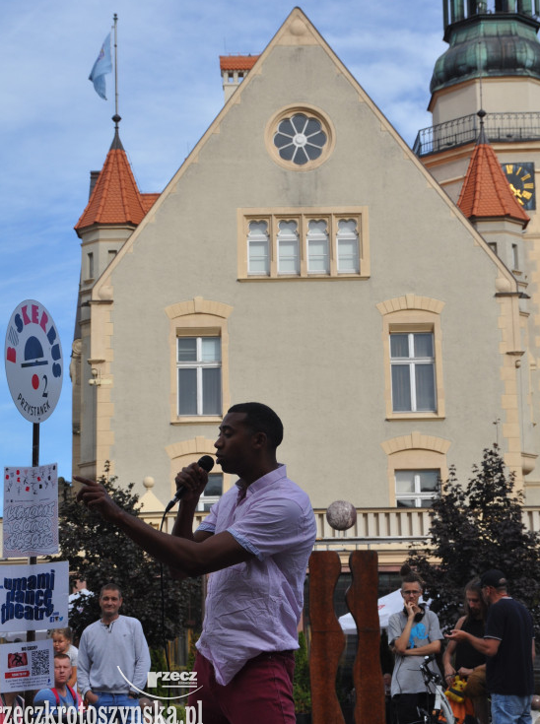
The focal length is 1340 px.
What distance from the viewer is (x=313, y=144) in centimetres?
3223

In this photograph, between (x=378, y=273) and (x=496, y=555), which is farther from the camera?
(x=378, y=273)

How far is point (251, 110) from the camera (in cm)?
3229

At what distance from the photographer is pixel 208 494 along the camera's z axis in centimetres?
3107

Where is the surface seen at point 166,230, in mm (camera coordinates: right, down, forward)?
(-2461, -3125, 31717)

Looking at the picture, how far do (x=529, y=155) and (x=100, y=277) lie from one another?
21.9 meters

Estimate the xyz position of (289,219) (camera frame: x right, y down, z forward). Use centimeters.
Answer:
(46, -339, 3182)

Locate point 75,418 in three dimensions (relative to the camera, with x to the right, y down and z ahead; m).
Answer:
(-5.80, 1.67, 39.88)

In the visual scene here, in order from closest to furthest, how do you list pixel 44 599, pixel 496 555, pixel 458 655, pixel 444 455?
1. pixel 44 599
2. pixel 458 655
3. pixel 496 555
4. pixel 444 455

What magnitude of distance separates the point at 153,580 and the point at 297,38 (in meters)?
15.2

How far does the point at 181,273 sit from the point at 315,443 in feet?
16.7

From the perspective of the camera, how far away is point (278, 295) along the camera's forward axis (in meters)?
31.8

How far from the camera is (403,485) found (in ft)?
102

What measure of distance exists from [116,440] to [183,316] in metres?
3.29

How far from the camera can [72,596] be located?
2275cm

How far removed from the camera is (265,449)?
5874 millimetres

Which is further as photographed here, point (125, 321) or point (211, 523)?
point (125, 321)

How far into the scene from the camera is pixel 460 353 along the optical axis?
103ft

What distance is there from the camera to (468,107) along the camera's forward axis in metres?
50.7

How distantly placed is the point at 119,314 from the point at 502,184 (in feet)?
35.5

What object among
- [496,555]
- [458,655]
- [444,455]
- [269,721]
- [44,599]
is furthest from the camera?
[444,455]

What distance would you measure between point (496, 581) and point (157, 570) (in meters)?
12.7

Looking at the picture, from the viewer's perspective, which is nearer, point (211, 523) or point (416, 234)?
point (211, 523)
